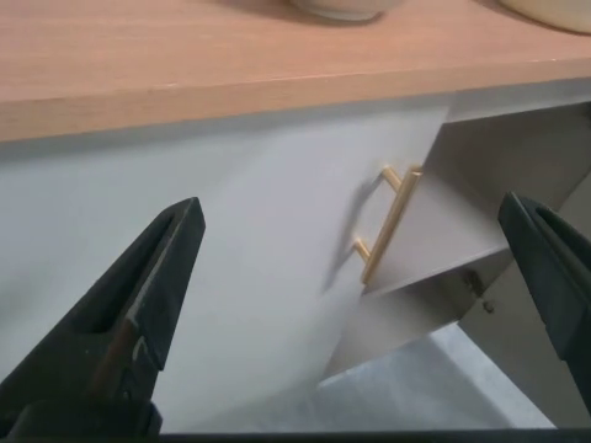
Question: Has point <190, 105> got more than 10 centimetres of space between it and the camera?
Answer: Yes.

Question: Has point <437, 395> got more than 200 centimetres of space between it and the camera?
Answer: No.

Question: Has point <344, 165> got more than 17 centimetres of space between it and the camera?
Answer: Yes.

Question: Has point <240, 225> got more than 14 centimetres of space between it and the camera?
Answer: Yes.

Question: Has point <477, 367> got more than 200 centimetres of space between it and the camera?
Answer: No.

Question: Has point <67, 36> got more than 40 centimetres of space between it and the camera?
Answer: No.

